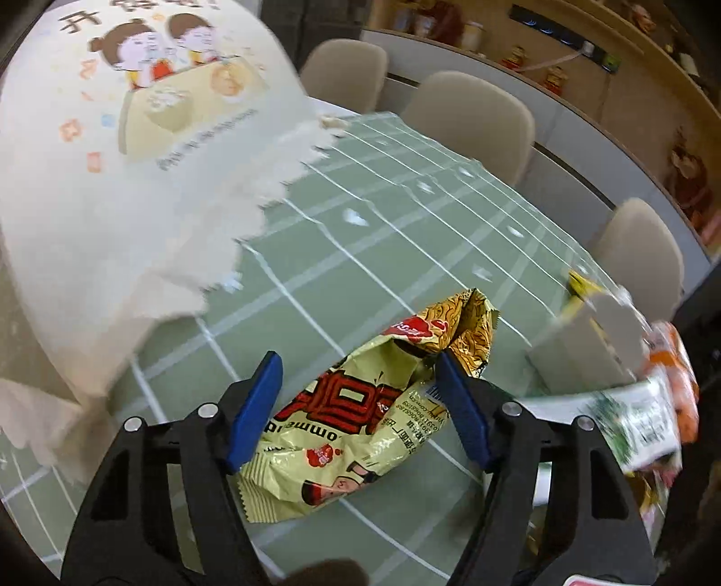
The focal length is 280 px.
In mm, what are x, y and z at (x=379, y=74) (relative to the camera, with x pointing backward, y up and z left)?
(-800, 794, -81)

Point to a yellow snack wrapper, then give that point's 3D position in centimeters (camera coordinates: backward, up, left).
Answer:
[356, 418], at (-9.5, -4.8, 0.0)

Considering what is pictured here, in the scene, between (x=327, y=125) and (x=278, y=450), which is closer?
(x=278, y=450)

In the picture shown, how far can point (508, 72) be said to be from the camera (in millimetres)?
602

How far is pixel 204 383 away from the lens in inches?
4.43

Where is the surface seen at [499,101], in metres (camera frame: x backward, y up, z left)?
(-0.592, 0.548, -0.416)

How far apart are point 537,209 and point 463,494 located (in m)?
0.353

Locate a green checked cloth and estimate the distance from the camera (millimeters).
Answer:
(361, 252), 185 millimeters

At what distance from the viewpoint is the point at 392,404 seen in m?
0.100

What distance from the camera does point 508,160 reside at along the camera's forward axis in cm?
64.7

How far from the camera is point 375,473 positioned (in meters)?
0.082

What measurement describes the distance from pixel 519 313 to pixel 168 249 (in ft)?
0.780

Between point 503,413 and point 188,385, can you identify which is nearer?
point 503,413

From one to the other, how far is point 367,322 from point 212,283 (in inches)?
3.68

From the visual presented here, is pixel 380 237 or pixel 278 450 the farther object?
pixel 380 237

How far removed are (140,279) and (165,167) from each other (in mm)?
68

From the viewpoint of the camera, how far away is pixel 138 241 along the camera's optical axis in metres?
0.109

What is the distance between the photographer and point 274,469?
77 millimetres

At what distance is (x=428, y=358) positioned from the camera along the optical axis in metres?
0.110
